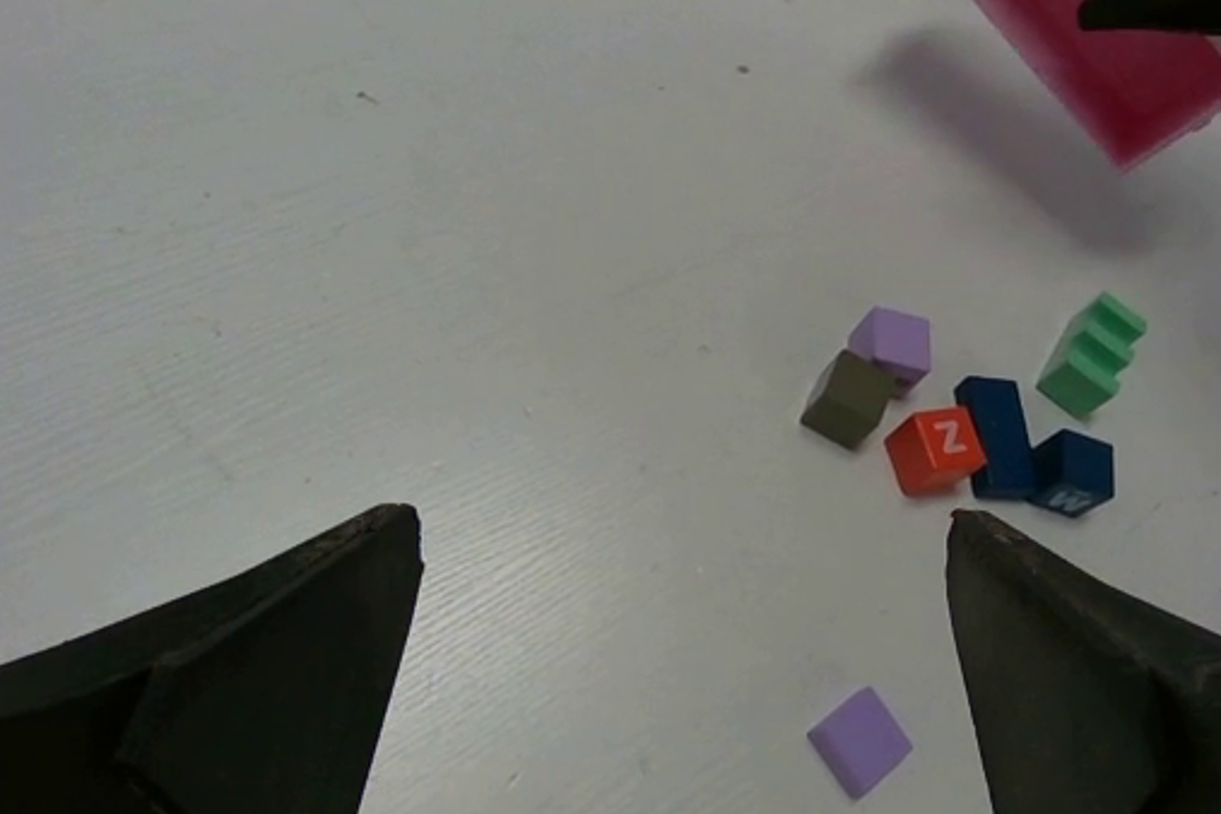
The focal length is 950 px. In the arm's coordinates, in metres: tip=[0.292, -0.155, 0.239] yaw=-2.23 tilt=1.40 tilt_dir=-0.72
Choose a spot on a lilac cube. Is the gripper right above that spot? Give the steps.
Lilac cube: pixel (860, 740)
Where the gripper would land: (496, 759)
Error right in the image ≈ 0.140 m
Error up in the image ≈ 0.014 m
Image right, in the arm's axes = (cos(yaw), sin(yaw)) = (cos(-2.23), sin(-2.23)) = (-0.612, -0.790)
Image up, in the arm's axes = (-sin(yaw), cos(yaw)) = (0.790, -0.612)
Move = error right × image right + error up × image up = 0.140 × (-0.612, -0.790) + 0.014 × (0.790, -0.612) = (-0.075, -0.119) m
Target = tip + move = (0.292, -0.155) + (-0.075, -0.119) = (0.217, -0.274) m
Distance to move = √((-0.075)² + (-0.119)²) = 0.141 m
Lined up (within 0.02 m)? 0.141 ≥ 0.02, so no
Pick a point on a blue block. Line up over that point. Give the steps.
Blue block: pixel (995, 403)
Where the gripper would land: (496, 759)
Error right in the image ≈ 0.220 m
Error up in the image ≈ 0.177 m
Image right, in the arm's axes = (cos(yaw), sin(yaw)) = (cos(-2.23), sin(-2.23)) = (-0.612, -0.790)
Image up, in the arm's axes = (-sin(yaw), cos(yaw)) = (0.790, -0.612)
Move = error right × image right + error up × image up = 0.220 × (-0.612, -0.790) + 0.177 × (0.790, -0.612) = (0.005, -0.282) m
Target = tip + move = (0.292, -0.155) + (0.005, -0.282) = (0.297, -0.437) m
Distance to move = √(0.005² + (-0.282)²) = 0.282 m
Lined up before moving (within 0.02 m)? 0.282 ≥ 0.02, so no
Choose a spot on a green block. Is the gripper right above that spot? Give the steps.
Green block: pixel (1080, 379)
Where the gripper would land: (496, 759)
Error right in the image ≈ 0.266 m
Error up in the image ≈ 0.194 m
Image right, in the arm's axes = (cos(yaw), sin(yaw)) = (cos(-2.23), sin(-2.23)) = (-0.612, -0.790)
Image up, in the arm's axes = (-sin(yaw), cos(yaw)) = (0.790, -0.612)
Move = error right × image right + error up × image up = 0.266 × (-0.612, -0.790) + 0.194 × (0.790, -0.612) = (-0.010, -0.329) m
Target = tip + move = (0.292, -0.155) + (-0.010, -0.329) = (0.282, -0.484) m
Distance to move = √((-0.010)² + (-0.329)²) = 0.329 m
Lined up (within 0.02 m)? 0.329 ≥ 0.02, so no
